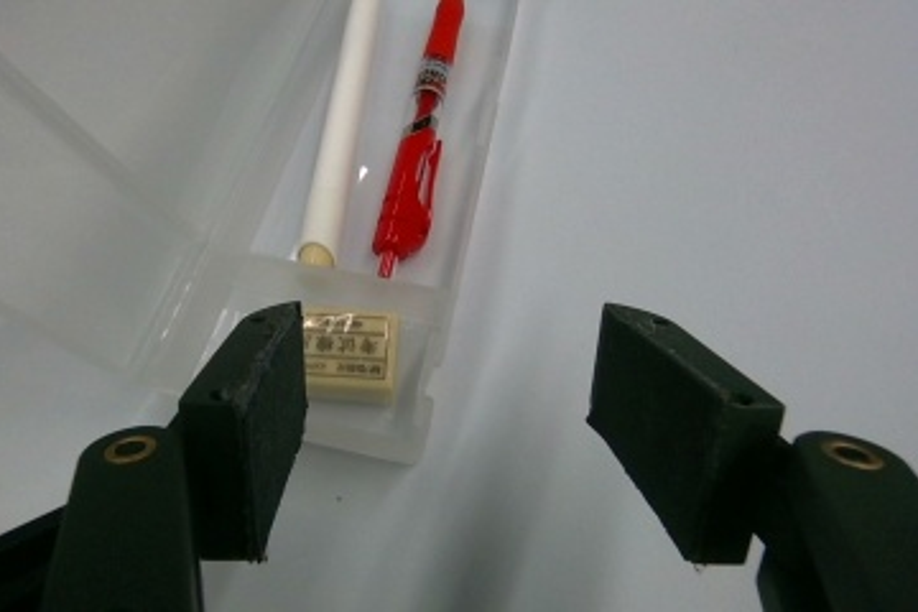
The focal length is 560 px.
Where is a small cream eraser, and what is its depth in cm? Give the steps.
Pixel: (353, 337)
Opposite edges: (346, 399), (351, 310)
Size in the image = sqrt((351 - 346)**2 + (399 - 310)**2) = 89 px
Actual size ~ 2.4 cm
Depth = focal length * actual size / size in the image = 560 * 2.4 / 89 = 15.1 cm
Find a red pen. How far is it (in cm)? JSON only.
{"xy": [404, 223], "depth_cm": 17.1}
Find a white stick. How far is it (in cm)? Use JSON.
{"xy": [332, 179], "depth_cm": 17.9}
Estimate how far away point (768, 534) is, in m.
0.07
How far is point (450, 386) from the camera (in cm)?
15.6
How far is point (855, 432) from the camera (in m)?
0.15
